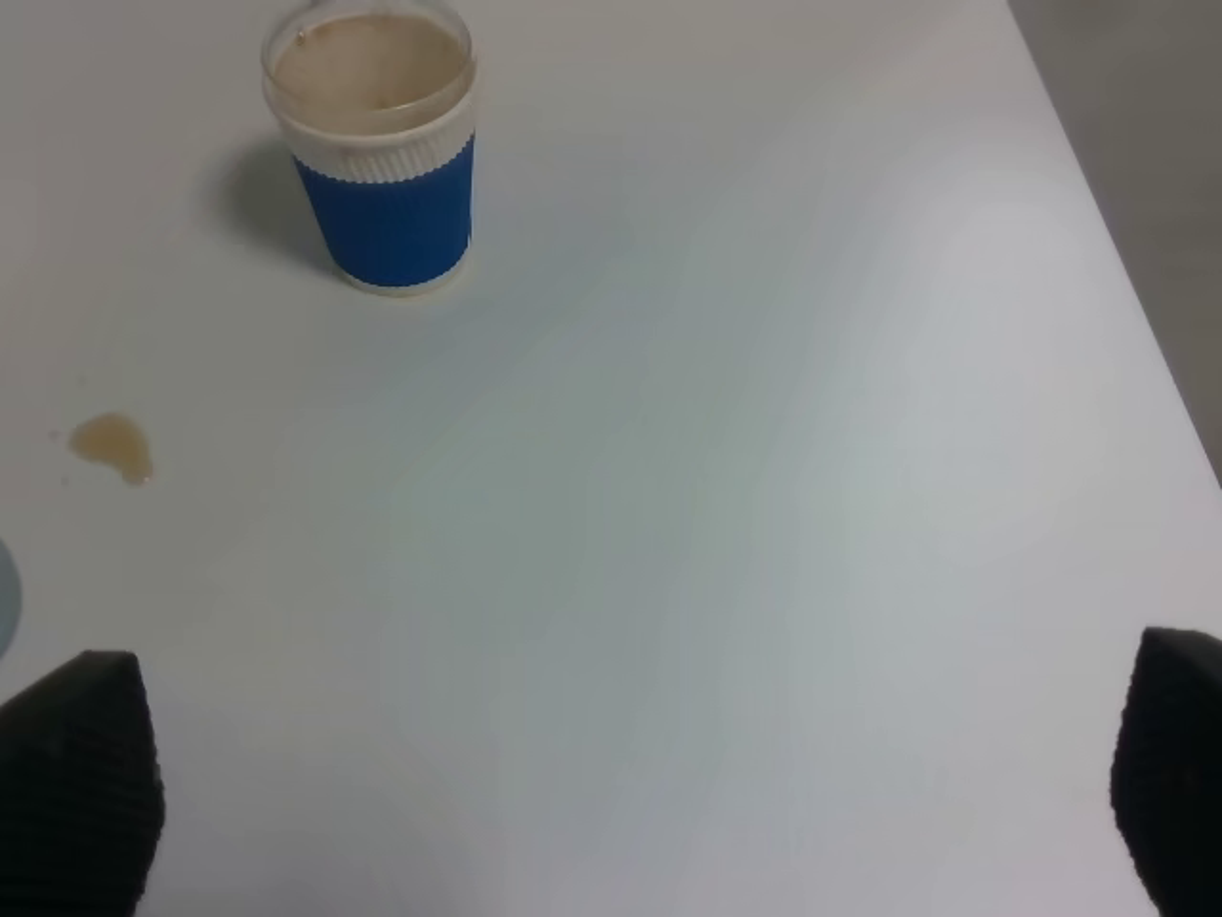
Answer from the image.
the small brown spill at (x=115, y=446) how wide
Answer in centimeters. 1.9 cm.
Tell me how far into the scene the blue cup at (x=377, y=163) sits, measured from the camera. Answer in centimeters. 40.1 cm.
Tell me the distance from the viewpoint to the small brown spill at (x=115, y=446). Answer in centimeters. 41.0 cm.
